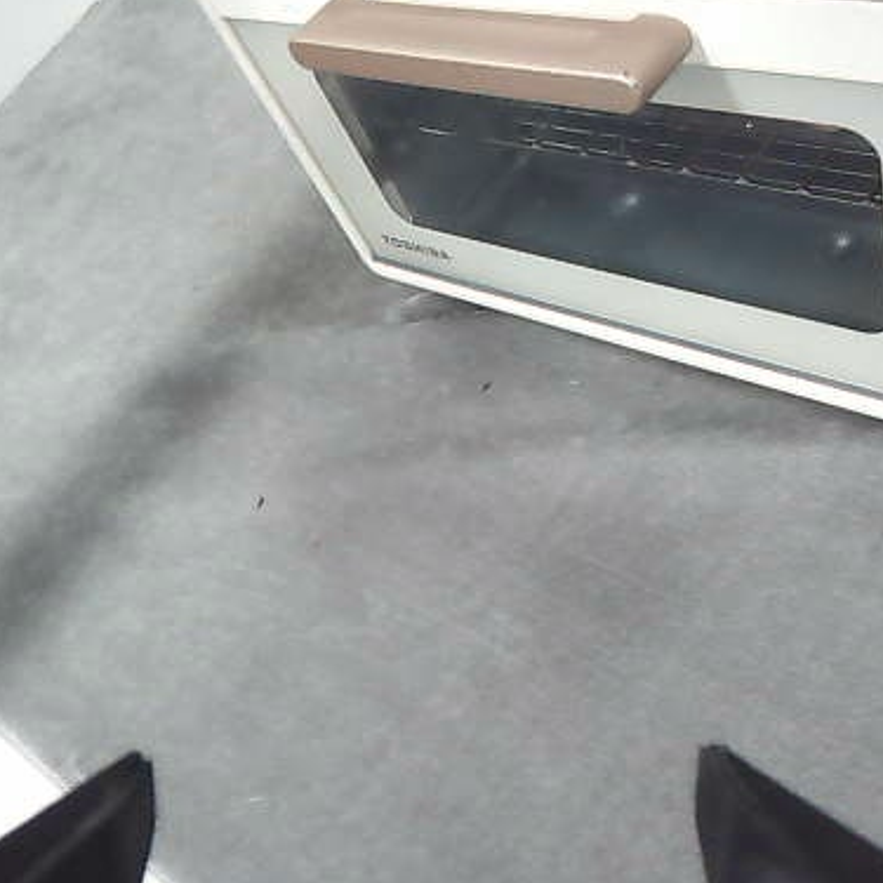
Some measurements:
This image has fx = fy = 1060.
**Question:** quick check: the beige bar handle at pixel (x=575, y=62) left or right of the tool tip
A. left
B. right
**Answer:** B

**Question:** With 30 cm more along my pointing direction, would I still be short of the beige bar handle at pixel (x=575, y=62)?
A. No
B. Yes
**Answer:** A

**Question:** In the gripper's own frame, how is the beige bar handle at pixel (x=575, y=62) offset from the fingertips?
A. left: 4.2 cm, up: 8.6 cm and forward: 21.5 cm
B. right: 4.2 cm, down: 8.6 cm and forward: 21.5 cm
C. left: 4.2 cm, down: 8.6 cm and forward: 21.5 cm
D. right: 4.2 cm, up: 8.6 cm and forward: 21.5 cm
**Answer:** D

